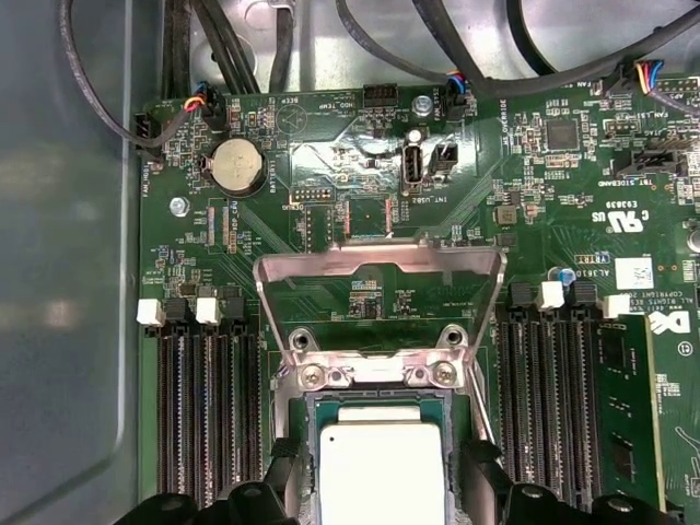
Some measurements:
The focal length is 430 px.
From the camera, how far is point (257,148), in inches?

Around 6.4 in.

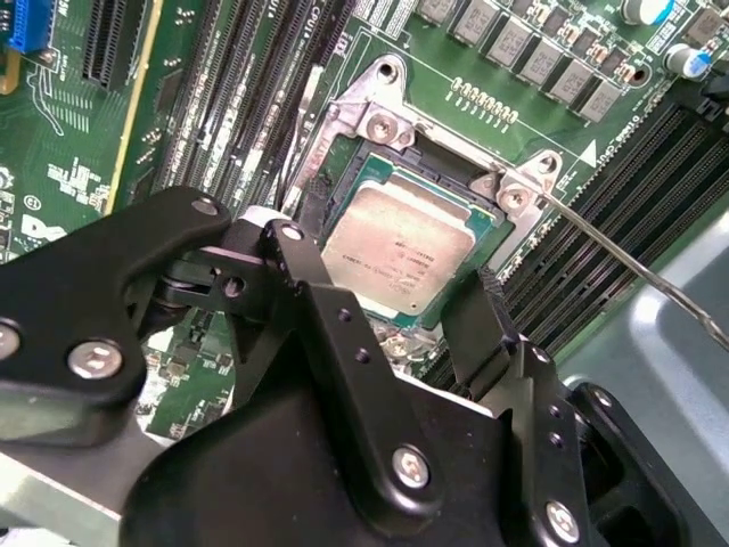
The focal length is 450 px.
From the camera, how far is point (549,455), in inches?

Around 3.2 in.

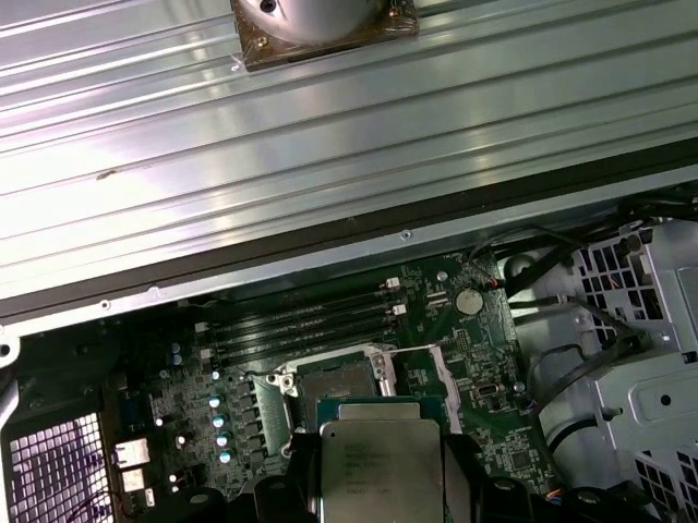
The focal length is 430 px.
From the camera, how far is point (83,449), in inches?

Around 10.8 in.

